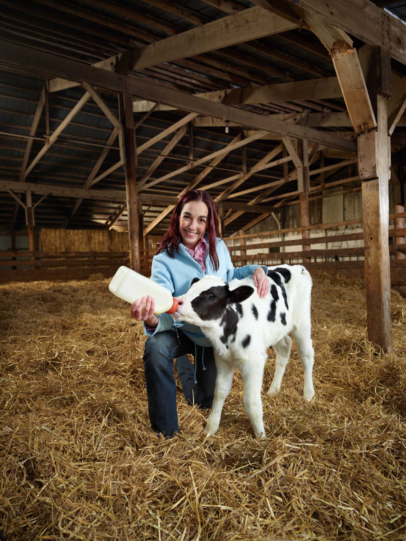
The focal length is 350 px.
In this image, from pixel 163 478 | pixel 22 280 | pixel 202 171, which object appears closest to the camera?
pixel 163 478

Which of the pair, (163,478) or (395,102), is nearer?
(163,478)

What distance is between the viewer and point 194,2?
5208 millimetres

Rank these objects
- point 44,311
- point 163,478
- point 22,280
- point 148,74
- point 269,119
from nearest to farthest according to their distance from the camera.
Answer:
point 163,478 → point 44,311 → point 148,74 → point 269,119 → point 22,280

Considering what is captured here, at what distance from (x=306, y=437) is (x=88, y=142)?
1185cm

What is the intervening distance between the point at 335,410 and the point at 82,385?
197cm

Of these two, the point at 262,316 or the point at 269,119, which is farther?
the point at 269,119

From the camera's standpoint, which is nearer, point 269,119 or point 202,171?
point 269,119

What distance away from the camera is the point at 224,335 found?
2.08 metres

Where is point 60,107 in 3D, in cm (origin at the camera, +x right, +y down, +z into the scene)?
(-419, -478, 1022)

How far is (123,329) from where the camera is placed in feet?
14.4

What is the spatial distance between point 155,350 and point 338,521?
1.23 m

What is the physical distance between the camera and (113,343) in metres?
3.87

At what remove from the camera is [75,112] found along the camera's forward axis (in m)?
9.27

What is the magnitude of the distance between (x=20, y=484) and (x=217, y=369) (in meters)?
1.23

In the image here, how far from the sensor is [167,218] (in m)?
19.5

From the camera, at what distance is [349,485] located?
170 centimetres

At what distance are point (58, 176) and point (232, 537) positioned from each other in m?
14.8

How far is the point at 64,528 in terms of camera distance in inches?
54.7

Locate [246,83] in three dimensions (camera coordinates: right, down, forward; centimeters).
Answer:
(98, -423, 784)

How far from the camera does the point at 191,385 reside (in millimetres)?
2681

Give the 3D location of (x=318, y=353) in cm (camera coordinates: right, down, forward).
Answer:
(123, 89, 369)

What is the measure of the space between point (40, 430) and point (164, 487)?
0.91m
